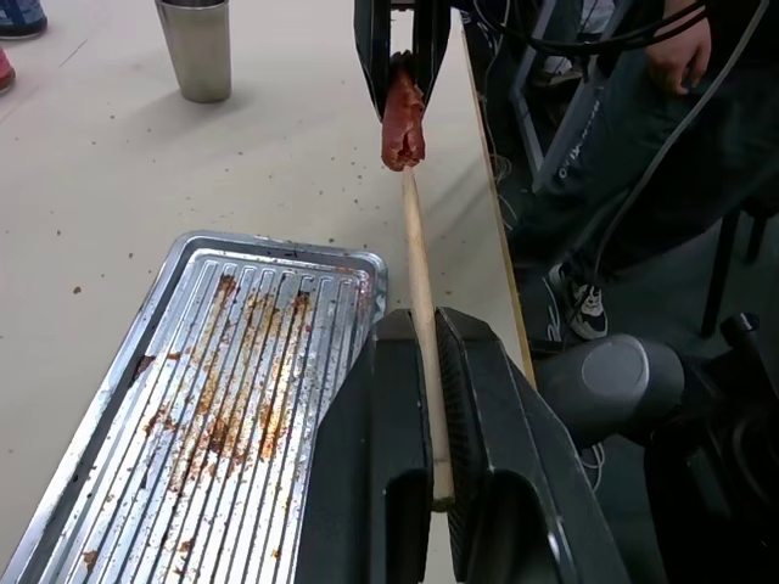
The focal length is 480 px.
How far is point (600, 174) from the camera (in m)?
1.00
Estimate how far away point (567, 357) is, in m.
0.46
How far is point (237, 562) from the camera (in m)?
0.20
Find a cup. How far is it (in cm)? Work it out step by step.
Pixel: (197, 48)
Edges: (170, 52), (229, 50)
Span in the image = sqrt((229 - 170)**2 + (52 - 50)**2) = 59 px
True span ~ 4.9 cm
Distance from the camera = focal length * true span / span in the image = 480 * 4.9 / 59 = 39.9 cm
